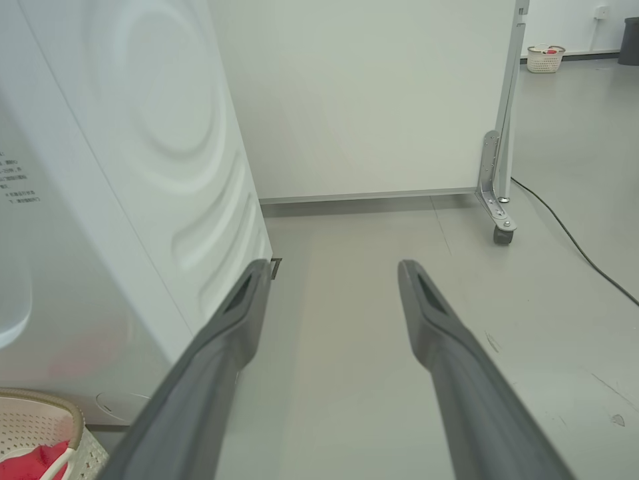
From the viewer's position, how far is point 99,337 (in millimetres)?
380

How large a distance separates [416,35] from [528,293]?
2.084ft

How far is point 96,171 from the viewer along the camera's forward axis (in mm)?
306

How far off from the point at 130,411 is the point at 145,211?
33.9 cm

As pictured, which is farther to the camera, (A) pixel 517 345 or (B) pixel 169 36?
(A) pixel 517 345

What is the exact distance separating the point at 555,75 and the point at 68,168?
309.9cm

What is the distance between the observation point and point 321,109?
34.59 inches

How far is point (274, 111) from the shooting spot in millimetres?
890

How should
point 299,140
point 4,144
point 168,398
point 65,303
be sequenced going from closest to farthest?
point 168,398
point 4,144
point 65,303
point 299,140

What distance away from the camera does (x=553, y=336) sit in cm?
62.6

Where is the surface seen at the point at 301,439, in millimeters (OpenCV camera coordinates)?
(-32, 329, 516)

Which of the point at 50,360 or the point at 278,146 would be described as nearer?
the point at 50,360

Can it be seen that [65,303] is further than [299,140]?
No

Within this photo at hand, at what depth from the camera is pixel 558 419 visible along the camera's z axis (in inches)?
19.55

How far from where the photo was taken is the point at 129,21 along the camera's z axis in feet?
1.22

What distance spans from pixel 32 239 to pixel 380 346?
0.57m

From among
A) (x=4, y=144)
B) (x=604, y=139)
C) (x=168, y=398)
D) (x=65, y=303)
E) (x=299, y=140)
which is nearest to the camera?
(x=168, y=398)

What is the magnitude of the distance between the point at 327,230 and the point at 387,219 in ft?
0.63

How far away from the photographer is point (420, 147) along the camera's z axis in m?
0.92

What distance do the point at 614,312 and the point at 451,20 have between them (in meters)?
0.71

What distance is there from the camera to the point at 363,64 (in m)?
0.81

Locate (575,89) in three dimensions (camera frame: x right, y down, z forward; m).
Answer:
(1.583, -0.939, 2.057)

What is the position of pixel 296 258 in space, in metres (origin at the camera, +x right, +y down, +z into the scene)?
(-0.072, 0.052, 0.936)
